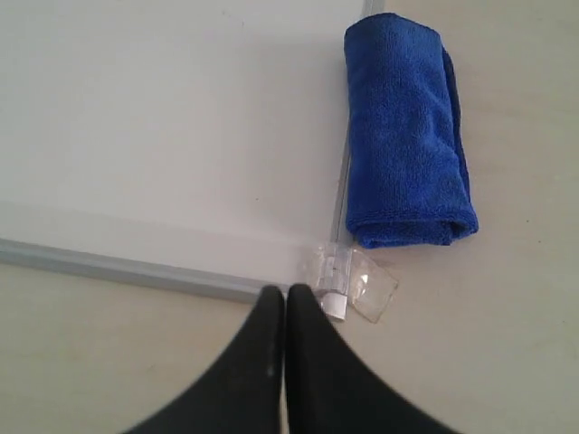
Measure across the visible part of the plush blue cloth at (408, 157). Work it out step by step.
Physical span ~ 14.8 cm
Edges: (404, 18), (412, 243)
Span in pixels = sqrt((412 - 404)**2 + (243 - 18)**2) = 225 px
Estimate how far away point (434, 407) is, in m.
0.25
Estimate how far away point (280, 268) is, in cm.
28.3
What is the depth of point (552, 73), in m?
0.32
